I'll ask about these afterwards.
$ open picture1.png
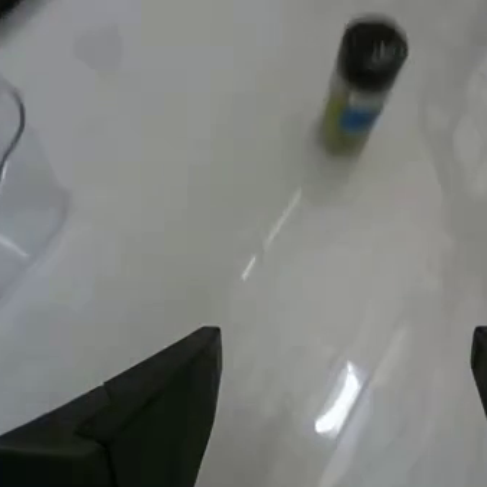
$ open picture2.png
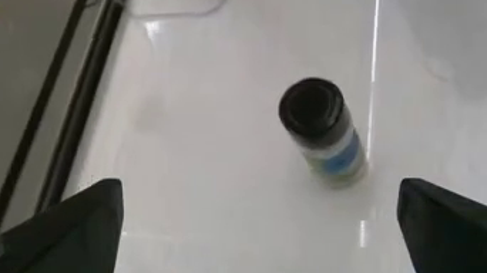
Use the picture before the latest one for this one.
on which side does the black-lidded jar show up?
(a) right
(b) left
(a) right
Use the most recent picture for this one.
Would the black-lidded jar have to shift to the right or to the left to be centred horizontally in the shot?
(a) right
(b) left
(b) left
